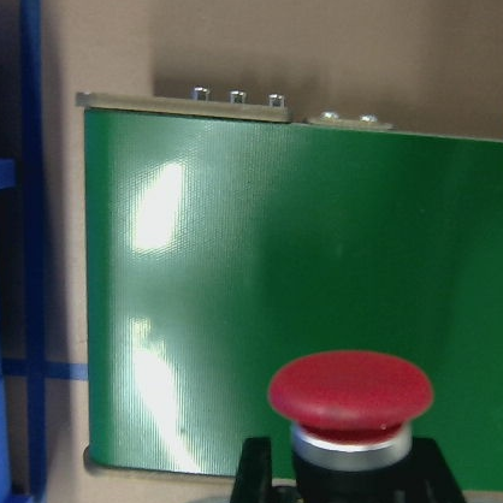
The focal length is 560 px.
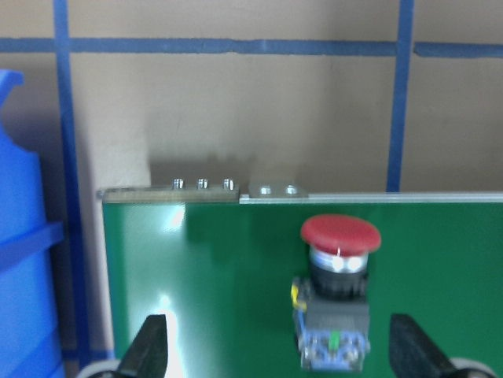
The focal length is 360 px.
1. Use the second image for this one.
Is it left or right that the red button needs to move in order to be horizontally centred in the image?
left
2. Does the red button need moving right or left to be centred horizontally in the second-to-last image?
left
